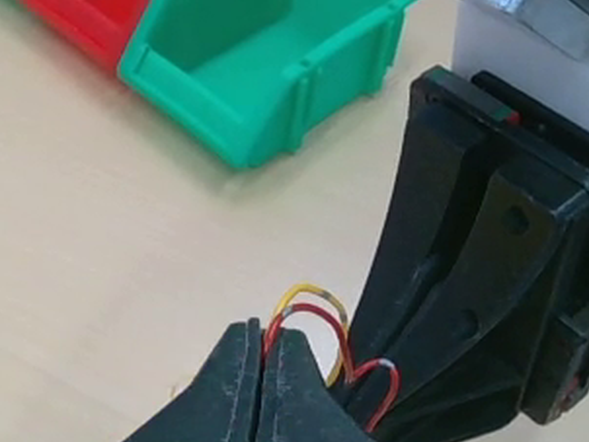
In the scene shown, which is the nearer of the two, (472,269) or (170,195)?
(472,269)

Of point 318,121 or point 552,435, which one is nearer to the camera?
point 552,435

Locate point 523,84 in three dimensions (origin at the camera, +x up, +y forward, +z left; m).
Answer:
(0.035, 0.198, -0.059)

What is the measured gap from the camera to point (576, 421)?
1.383 feet

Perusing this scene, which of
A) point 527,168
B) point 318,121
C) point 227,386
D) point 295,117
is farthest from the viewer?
point 318,121

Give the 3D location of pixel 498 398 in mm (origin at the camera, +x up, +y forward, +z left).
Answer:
(-55, 231, -63)

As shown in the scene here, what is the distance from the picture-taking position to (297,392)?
10.5 centimetres

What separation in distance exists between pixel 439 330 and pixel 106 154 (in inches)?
14.00

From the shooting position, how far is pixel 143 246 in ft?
1.532

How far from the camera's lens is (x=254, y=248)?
47.5 centimetres

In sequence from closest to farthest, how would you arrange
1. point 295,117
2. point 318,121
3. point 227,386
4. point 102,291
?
point 227,386, point 102,291, point 295,117, point 318,121

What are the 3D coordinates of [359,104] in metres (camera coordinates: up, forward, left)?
(0.086, 0.572, -0.049)

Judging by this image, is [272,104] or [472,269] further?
[272,104]

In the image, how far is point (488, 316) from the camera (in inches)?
7.74

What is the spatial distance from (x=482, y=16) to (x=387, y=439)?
4.77 inches

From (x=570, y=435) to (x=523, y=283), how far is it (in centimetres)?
26.6

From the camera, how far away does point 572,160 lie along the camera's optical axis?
187 mm

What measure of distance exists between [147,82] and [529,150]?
36.4cm

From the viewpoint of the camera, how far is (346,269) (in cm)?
47.3

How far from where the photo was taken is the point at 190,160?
20.35 inches

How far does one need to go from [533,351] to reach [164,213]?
1.018 ft

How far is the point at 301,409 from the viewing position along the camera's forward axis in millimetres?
98

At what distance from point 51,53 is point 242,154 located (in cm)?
19.1
